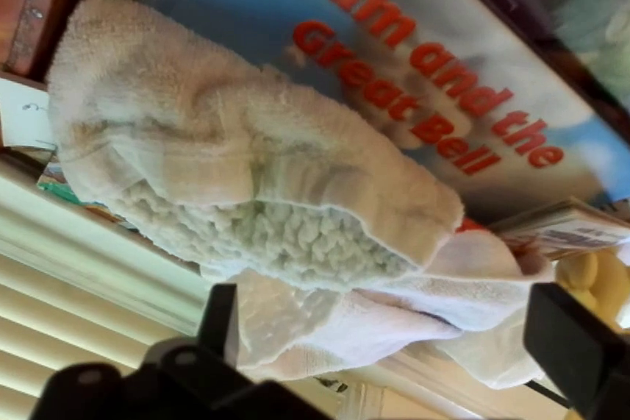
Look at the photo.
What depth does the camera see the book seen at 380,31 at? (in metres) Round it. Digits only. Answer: 0.19
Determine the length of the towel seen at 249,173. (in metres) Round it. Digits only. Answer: 0.15
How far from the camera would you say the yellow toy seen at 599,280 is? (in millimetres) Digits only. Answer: 340
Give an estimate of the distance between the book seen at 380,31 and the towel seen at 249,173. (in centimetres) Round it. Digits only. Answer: 7
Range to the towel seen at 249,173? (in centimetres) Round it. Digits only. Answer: 19
